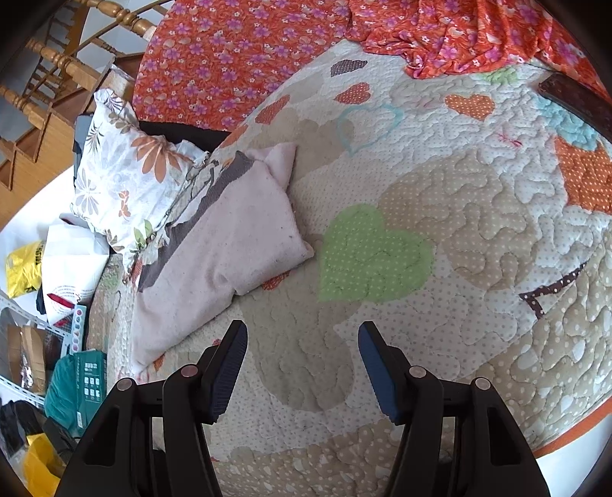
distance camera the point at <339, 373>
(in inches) 5.9
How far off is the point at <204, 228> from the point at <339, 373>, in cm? 23.1
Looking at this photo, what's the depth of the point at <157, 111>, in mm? 410
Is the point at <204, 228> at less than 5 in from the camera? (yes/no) no
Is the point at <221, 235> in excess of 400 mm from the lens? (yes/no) no
